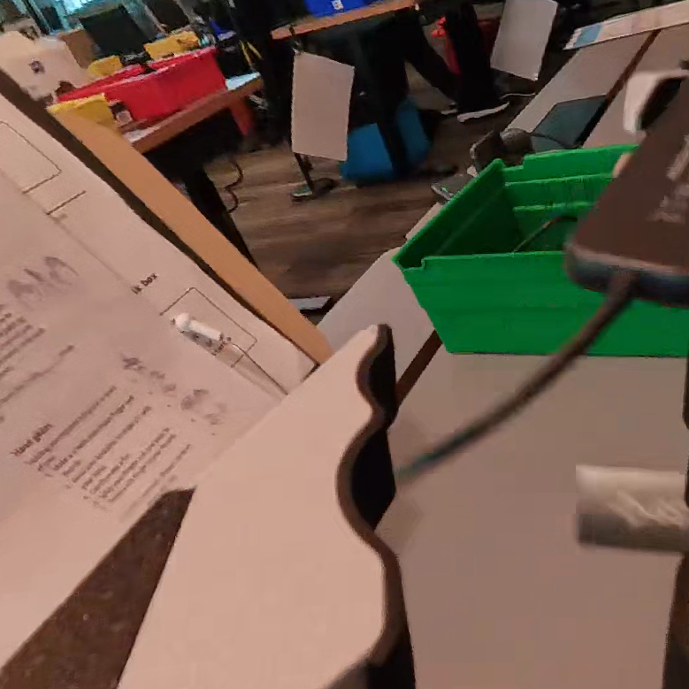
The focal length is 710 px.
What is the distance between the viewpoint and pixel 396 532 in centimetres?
48.3

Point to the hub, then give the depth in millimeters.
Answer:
(683, 184), 172 millimeters

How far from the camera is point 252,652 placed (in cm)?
7.4

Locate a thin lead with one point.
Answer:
(512, 401)

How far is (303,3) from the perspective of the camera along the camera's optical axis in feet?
12.15

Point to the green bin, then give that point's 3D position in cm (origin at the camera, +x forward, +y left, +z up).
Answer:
(494, 294), at (57.0, -12.8, 4.0)

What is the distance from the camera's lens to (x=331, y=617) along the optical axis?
0.08 m

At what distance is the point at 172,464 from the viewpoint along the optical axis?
15.74 inches

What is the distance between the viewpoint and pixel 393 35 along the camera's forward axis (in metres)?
3.68

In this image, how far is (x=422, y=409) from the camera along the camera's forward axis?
1.951 feet
